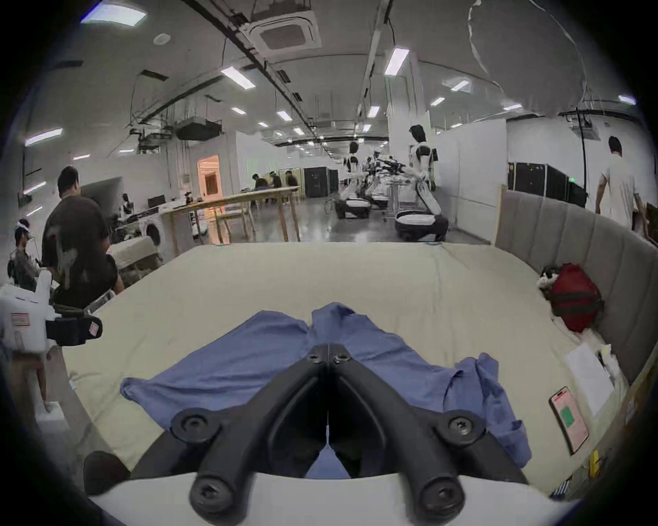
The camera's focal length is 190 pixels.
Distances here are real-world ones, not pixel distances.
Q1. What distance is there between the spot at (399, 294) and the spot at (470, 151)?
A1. Around 302.5 centimeters.

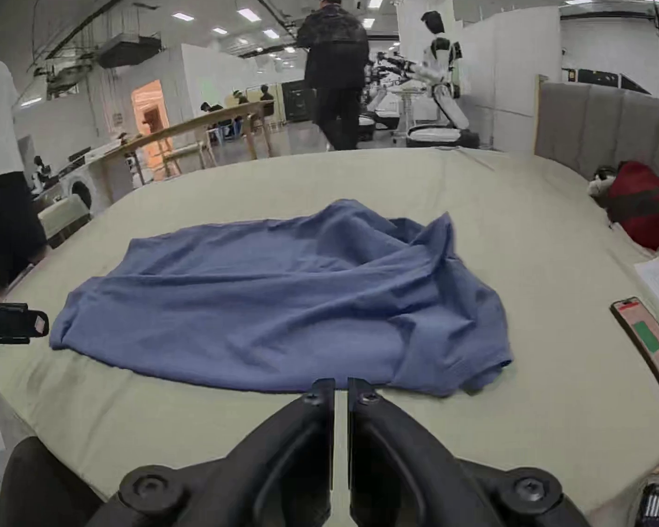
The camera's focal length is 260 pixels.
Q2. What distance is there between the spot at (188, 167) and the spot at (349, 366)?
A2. Around 399.2 centimeters.

